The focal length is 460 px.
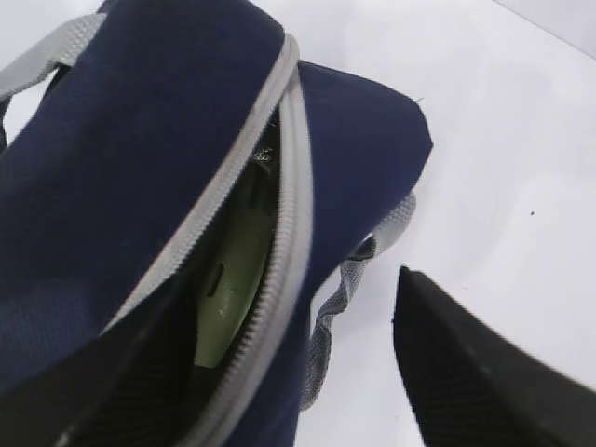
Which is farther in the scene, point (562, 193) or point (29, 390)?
point (562, 193)

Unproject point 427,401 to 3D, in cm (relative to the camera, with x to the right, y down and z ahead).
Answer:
(2.7, 4.2, 9.8)

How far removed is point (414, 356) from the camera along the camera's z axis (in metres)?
0.105

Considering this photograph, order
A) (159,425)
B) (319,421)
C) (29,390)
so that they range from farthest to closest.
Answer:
(319,421)
(159,425)
(29,390)

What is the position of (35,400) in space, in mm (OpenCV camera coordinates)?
(-38, 28, 67)

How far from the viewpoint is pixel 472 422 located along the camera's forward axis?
0.244 feet

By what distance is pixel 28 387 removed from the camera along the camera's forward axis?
2.78 inches

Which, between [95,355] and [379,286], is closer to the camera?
[95,355]

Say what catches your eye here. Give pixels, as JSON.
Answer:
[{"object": "pale-green lunch box", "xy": [233, 270]}]

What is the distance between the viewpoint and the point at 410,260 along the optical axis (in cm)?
39.3

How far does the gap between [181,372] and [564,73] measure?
1.568ft

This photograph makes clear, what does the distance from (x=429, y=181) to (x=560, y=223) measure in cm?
13.7

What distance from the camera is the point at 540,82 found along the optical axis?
0.442 m

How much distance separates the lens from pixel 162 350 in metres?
0.093

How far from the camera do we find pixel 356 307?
1.242 ft

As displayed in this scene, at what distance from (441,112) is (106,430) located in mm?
399

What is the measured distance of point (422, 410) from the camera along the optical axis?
0.334 feet
